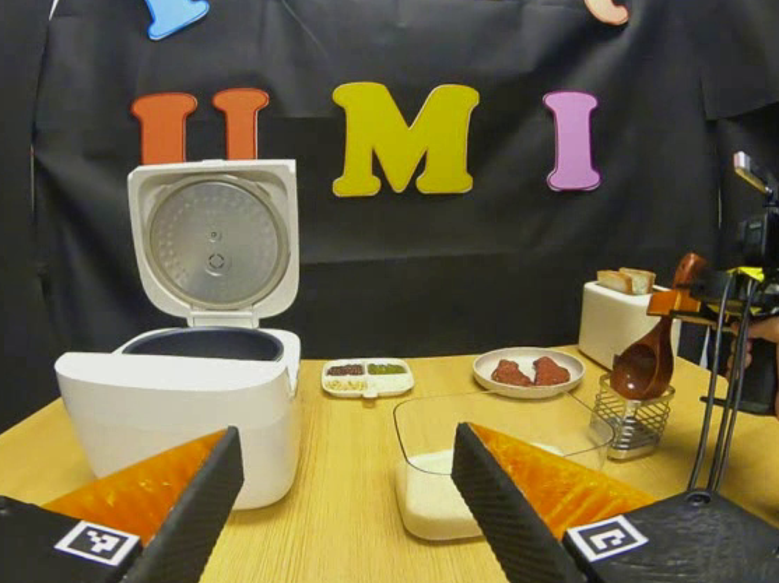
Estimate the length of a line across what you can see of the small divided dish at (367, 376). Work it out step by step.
Real span ~ 15.0 cm
Edge pixels: (320, 379), (413, 379)
Span in the image = 413 - 320 = 93 px
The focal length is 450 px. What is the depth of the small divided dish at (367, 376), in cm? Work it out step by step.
Depth = focal length * real span / span in the image = 450 * 15.0 / 93 = 72.6 cm
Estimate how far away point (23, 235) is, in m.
0.775
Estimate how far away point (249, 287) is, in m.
0.566
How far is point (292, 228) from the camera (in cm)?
54.7
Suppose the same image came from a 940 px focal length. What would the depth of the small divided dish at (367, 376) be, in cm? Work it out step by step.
Depth = focal length * real span / span in the image = 940 * 15.0 / 93 = 151.6 cm
